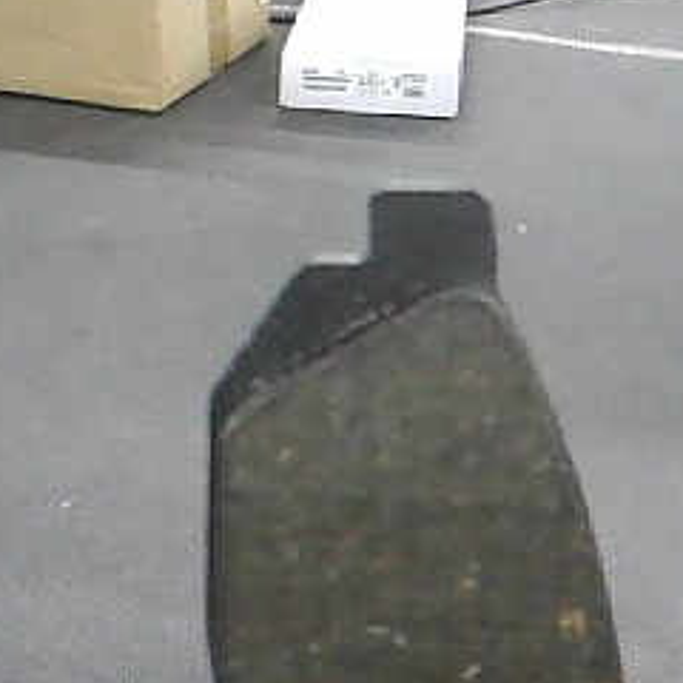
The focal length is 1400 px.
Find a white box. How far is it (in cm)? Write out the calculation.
Position in the image: (374, 41)
Endpoints: (302, 5), (464, 18)
Apparent size = √((464 − 302)² + (18 − 5)²) = 163 px
Real size ≈ 13.7 cm
Depth = focal length × real size / apparent size = 1400 × 13.7 / 163 = 117.7 cm
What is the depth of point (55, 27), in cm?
106.6
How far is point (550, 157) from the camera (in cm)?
105.4
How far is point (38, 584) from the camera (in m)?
0.57
